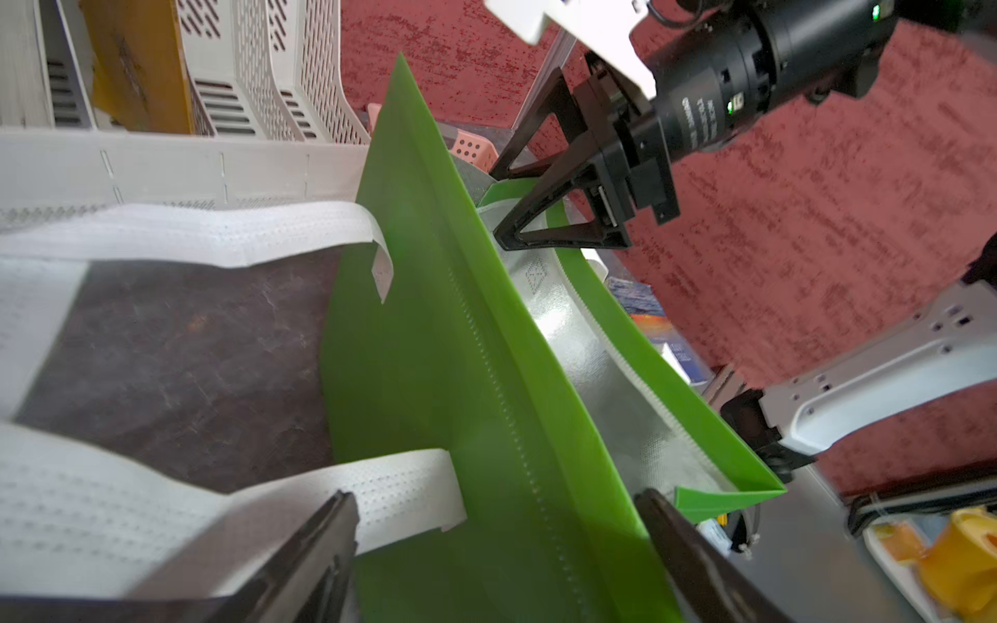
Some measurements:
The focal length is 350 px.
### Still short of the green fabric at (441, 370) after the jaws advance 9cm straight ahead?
No

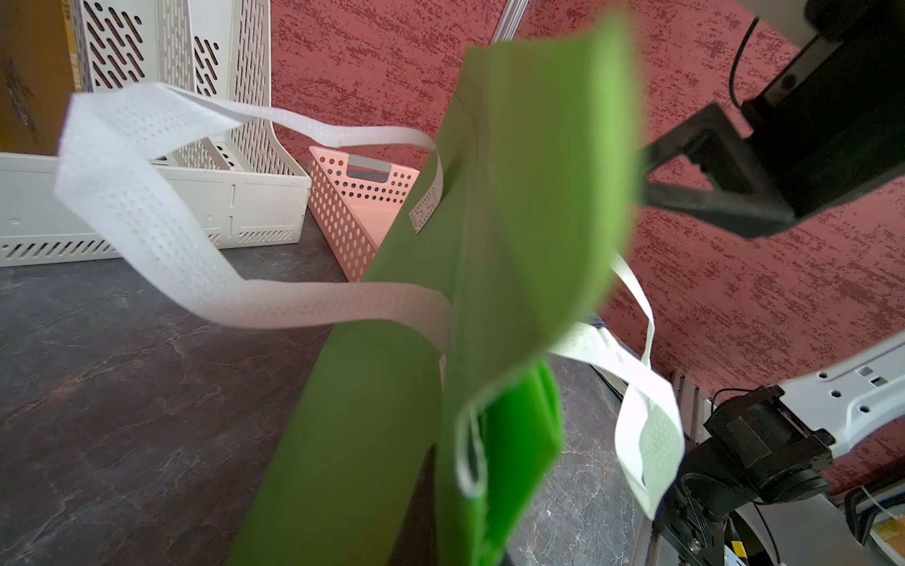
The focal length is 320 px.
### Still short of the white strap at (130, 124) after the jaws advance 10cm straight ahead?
No

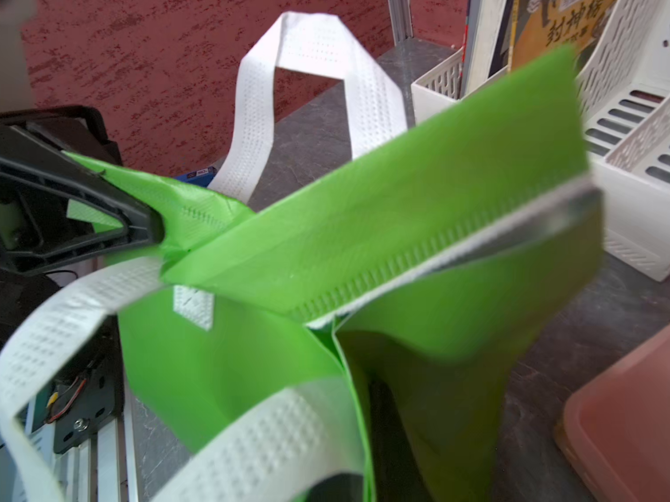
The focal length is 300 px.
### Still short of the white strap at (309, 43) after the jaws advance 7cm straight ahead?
Yes

